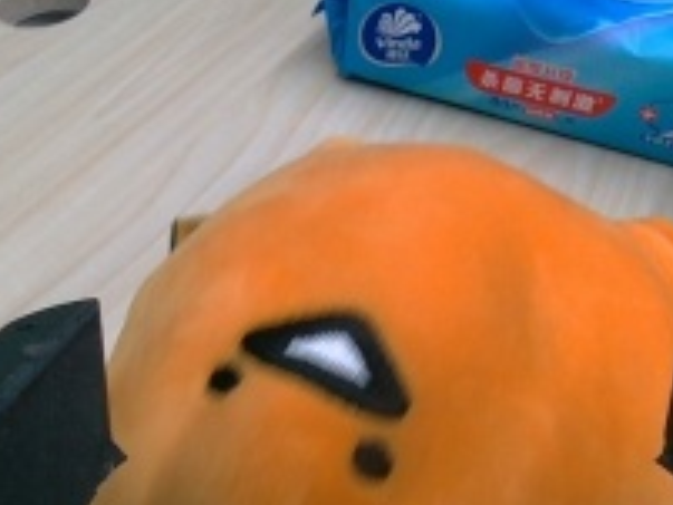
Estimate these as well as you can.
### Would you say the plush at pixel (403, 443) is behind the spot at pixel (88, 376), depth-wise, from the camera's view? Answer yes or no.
Yes

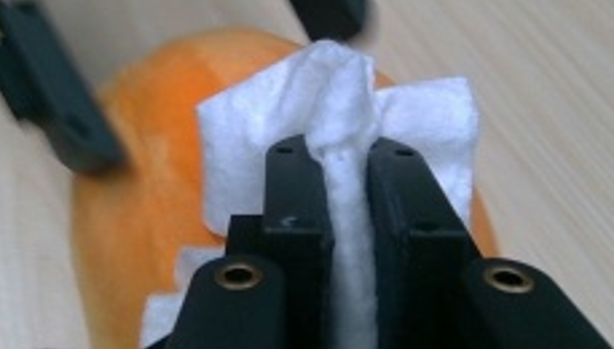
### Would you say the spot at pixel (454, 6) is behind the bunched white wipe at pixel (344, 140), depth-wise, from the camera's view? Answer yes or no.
Yes

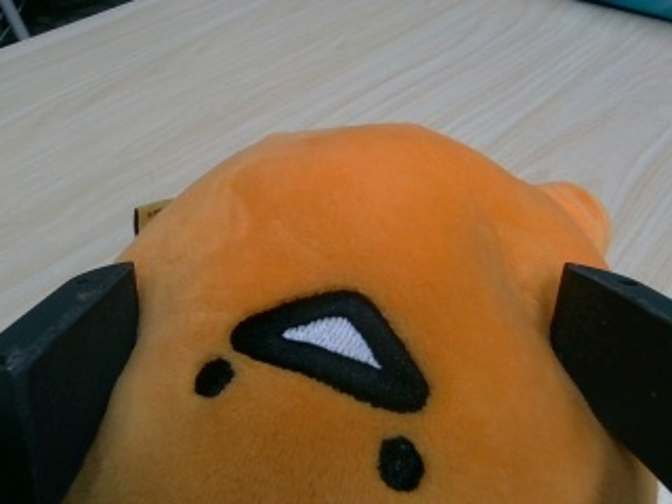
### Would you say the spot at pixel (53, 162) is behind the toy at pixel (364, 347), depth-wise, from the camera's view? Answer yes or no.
Yes

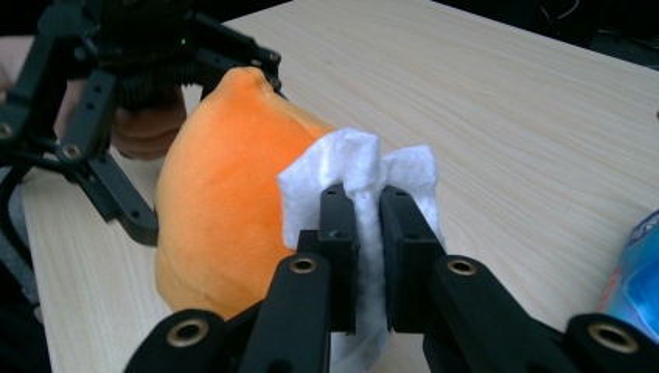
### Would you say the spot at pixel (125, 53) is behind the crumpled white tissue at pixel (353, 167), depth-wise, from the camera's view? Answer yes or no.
Yes

